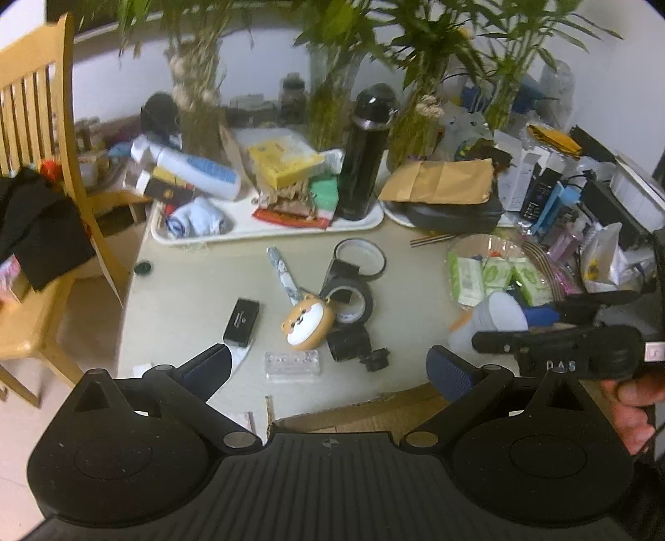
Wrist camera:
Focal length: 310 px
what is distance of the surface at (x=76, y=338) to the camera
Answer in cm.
75.4
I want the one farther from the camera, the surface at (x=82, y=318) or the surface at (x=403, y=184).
surface at (x=82, y=318)
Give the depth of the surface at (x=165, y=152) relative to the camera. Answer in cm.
46.5
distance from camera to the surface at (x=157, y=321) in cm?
38.5
